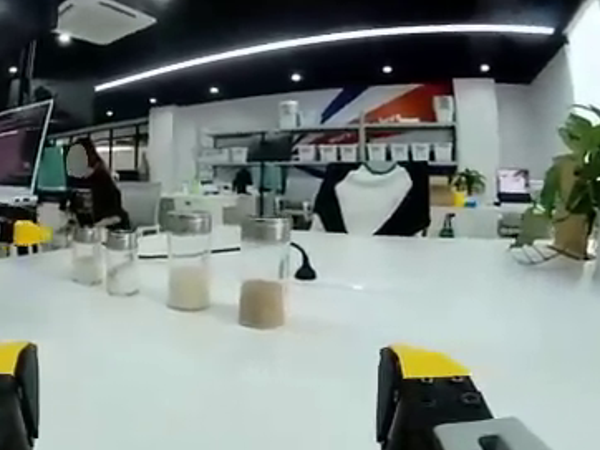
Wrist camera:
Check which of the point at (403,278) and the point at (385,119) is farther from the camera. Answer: The point at (385,119).
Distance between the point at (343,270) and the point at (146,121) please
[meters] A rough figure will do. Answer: Estimated: 5.9 meters.
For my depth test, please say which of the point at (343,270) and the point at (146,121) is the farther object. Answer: The point at (146,121) is further away.
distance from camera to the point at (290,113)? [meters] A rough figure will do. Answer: The depth is 5.4 meters.
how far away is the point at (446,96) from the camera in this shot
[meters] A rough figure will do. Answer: It's 4.6 meters away.
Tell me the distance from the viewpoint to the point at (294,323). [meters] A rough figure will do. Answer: Around 0.4 meters.
